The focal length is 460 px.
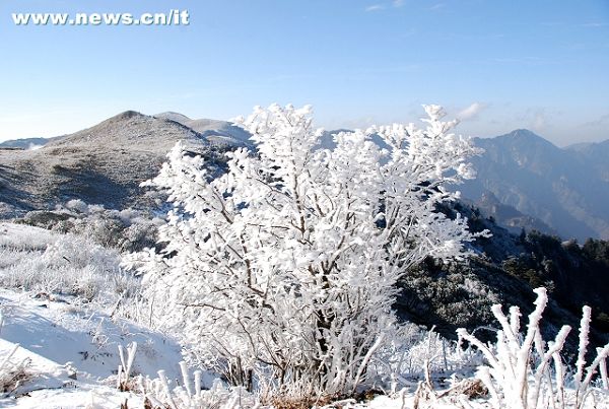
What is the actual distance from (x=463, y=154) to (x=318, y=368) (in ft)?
9.19

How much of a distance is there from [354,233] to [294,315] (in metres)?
1.06

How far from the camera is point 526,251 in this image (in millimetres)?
55219

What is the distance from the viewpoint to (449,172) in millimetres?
5598

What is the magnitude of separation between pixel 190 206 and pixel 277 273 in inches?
43.9

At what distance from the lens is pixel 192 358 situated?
6.03 meters

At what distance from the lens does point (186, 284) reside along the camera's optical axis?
4.49m

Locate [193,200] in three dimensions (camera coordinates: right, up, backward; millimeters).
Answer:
(-1136, 41, -4672)

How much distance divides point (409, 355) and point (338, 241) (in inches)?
151

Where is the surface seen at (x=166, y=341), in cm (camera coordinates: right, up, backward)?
(-183, -182, -608)

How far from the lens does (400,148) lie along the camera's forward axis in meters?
5.56

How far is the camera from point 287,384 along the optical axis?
13.1ft

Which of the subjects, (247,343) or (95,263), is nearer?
(247,343)

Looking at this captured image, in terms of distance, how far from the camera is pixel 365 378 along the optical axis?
4508 mm

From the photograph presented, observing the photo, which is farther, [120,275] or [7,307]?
[120,275]

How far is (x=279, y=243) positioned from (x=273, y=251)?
65 centimetres

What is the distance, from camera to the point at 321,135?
4.39 m

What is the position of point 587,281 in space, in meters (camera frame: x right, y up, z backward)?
(31.48, -8.59, -50.91)

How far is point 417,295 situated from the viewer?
1634 centimetres

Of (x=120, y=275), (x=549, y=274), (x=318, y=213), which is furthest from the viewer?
(x=549, y=274)

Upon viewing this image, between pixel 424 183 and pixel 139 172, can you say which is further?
pixel 139 172

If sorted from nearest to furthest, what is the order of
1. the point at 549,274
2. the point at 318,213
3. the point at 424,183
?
1. the point at 318,213
2. the point at 424,183
3. the point at 549,274

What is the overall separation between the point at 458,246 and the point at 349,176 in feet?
5.78
